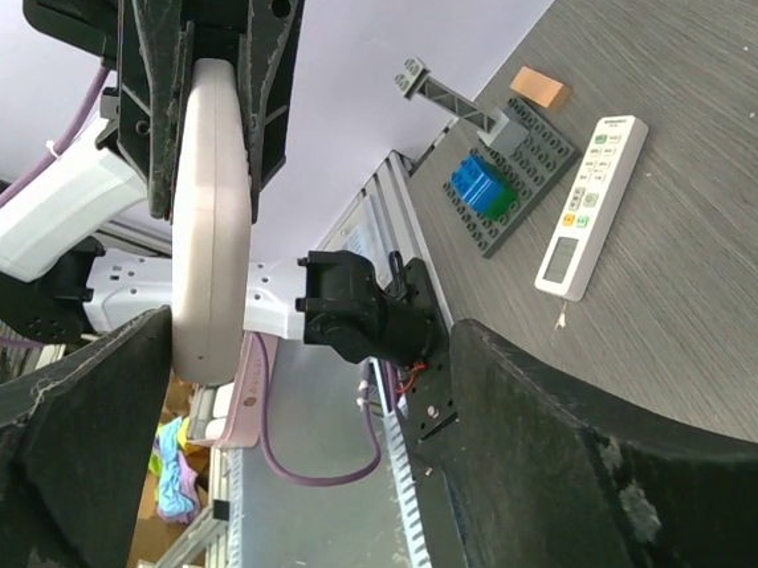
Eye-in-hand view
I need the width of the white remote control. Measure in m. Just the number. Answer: 0.036
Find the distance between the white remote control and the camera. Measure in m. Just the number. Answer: 0.437
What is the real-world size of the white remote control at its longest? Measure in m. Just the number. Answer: 0.148
